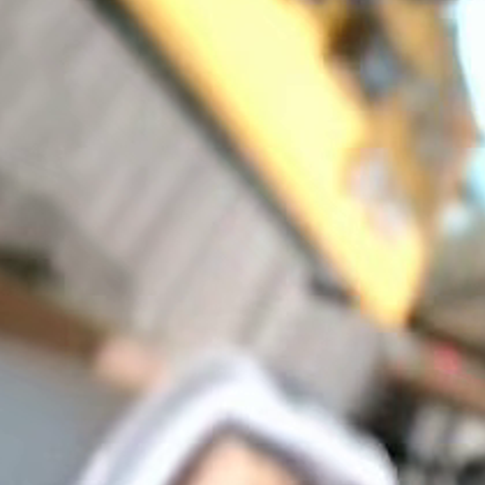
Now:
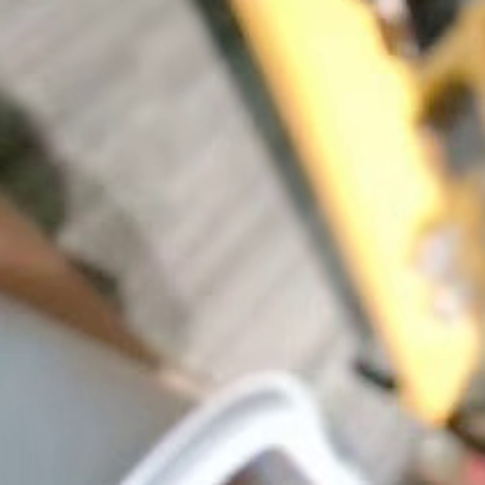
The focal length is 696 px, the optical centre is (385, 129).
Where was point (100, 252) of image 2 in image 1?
[20, 236]
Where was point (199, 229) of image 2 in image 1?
[123, 194]
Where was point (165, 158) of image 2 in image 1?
[69, 131]
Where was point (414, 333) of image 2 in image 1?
[357, 250]
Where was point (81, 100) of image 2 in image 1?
out of view
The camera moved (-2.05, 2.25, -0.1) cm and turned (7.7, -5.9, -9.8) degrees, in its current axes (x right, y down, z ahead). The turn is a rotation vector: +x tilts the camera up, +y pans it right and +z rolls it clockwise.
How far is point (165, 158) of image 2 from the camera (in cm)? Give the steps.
Same point in image 1: (69, 131)
Lens distortion: small
Without the rotation = (69, 131) rotated by (-7.7, 5.9, 9.8) degrees = (147, 177)
Parallax in y = 177 − 158 = 19 px
Pixels from centre = 177 − 129 = 48 px
Depth = (focal length × move down − pixels from centre × move ahead) / parallax = (696 × 2.25 − 48 × (-0.1)) / 19 = (1566 − (-4.8)) / 19 = 1570.8 / 19 = 82.7 cm
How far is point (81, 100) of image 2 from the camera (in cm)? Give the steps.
Same point in image 1: out of view, so can't triangulate
Depth ≈ 72.6 cm
